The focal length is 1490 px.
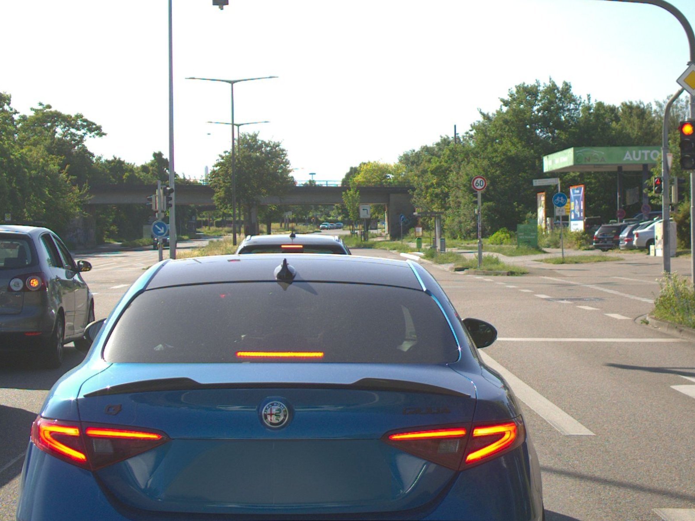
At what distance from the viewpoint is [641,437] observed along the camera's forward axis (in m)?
11.3

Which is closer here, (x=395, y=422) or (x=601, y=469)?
(x=395, y=422)

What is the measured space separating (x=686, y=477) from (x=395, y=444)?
17.8 ft

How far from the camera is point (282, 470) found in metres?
4.58

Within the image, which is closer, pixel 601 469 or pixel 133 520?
pixel 133 520

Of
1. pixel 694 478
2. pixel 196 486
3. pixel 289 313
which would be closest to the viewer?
pixel 196 486

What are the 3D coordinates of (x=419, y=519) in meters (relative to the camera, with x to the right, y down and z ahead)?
(0.22, 0.80, 4.61)

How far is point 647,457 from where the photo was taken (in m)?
10.3

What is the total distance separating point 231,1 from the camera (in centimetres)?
2435

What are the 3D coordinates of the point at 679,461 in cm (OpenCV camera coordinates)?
(225, 136, 1010)

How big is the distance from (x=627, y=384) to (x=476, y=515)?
433 inches

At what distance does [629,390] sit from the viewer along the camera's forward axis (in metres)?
14.8

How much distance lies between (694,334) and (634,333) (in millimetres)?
886

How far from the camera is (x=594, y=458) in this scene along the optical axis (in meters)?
10.2

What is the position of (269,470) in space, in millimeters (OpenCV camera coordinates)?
(-239, 635, 4528)

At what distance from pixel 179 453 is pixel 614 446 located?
670cm

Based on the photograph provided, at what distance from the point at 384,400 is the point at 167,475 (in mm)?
728

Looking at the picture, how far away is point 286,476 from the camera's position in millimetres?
4681

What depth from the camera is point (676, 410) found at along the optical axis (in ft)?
42.9

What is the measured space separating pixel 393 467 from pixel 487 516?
33 cm

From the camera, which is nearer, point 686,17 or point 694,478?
point 694,478

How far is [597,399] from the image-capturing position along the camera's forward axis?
13.9 meters

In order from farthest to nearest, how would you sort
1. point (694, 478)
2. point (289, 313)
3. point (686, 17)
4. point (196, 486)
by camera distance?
point (686, 17)
point (694, 478)
point (289, 313)
point (196, 486)
